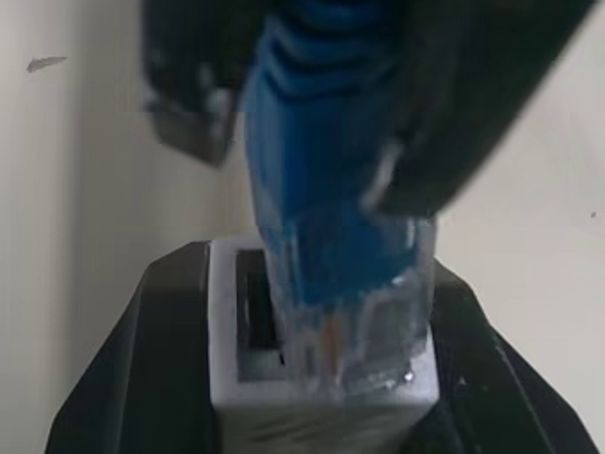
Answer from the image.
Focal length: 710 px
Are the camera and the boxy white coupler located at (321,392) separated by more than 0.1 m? no
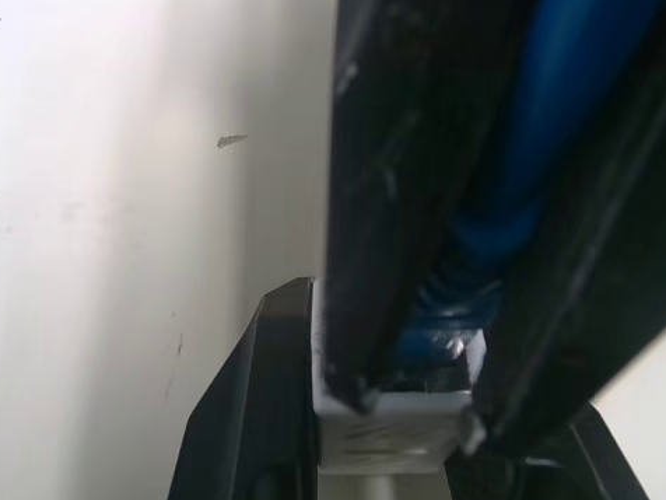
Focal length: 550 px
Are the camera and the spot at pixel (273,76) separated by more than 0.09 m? yes
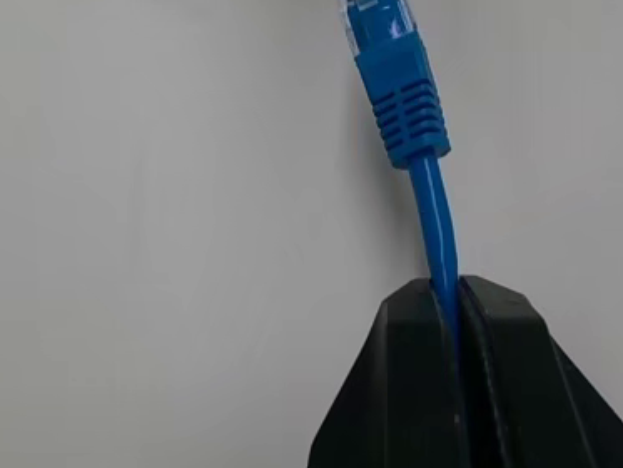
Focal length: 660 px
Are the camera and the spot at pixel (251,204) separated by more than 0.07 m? yes
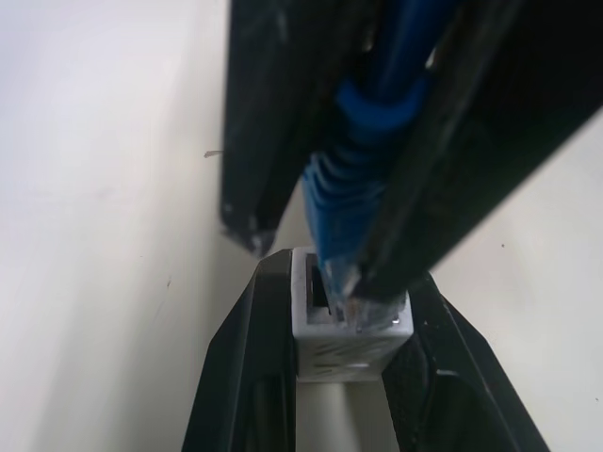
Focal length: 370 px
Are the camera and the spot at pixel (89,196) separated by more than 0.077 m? yes
